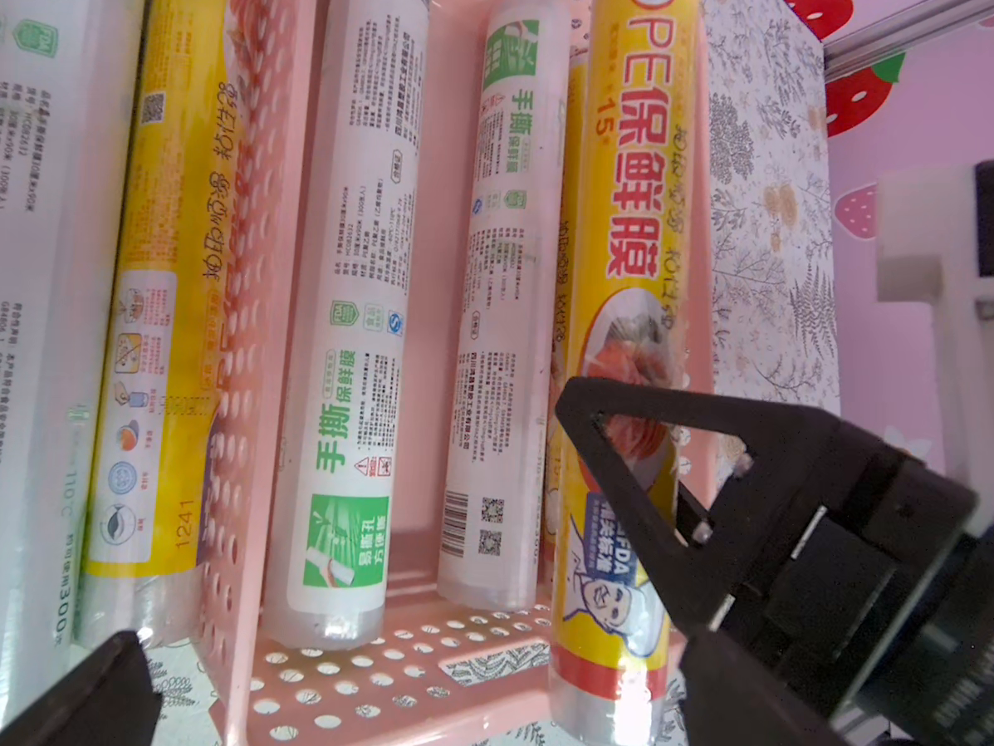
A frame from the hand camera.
Tell me the sideways offset of the pink basket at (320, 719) relative to the end effector. Report lengths in m. left: 0.035 m
After a 0.02 m push forward along its pointing axis, is the end effector still shy of the pink basket? Write 1 for yes and 0 for no. 1
